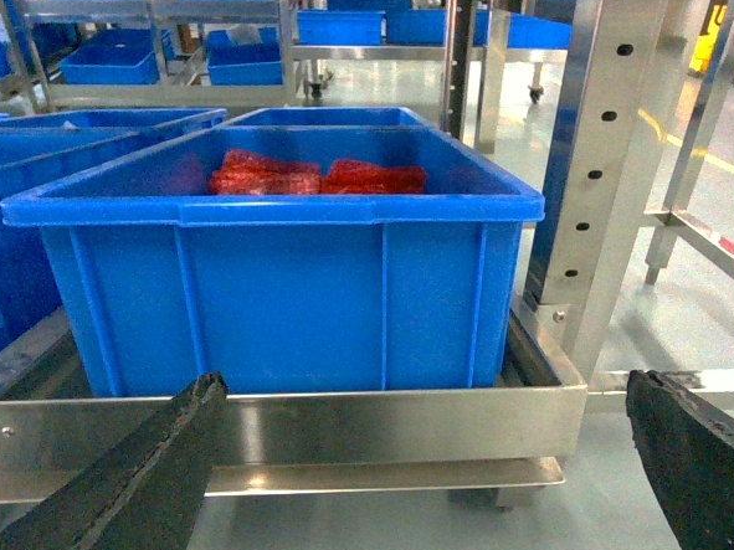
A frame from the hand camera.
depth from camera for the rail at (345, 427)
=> 38.7cm.
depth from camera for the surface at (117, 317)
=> 35.2cm.
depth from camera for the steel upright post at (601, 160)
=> 41.5cm.
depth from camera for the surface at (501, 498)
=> 67.7cm.
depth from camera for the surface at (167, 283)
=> 34.1cm.
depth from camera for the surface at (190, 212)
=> 30.9cm.
